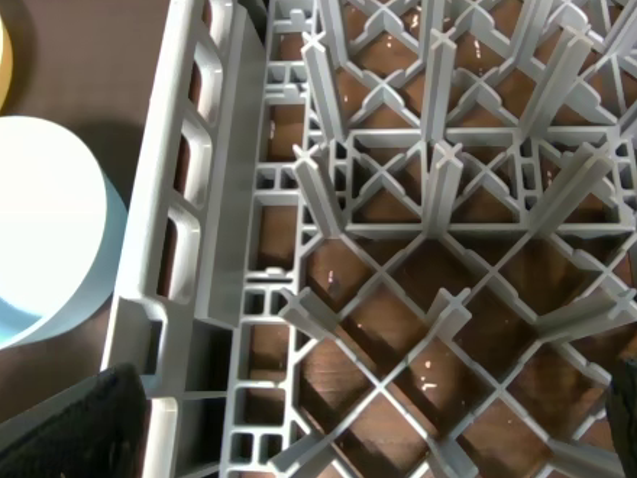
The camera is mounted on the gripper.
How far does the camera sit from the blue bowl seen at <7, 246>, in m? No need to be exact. 0.29 m.
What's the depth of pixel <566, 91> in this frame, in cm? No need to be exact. 20 cm.
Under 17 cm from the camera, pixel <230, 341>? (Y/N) N.
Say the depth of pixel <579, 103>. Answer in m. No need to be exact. 0.24 m.
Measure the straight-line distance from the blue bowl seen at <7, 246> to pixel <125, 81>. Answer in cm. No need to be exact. 12 cm.
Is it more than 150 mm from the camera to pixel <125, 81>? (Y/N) Y.
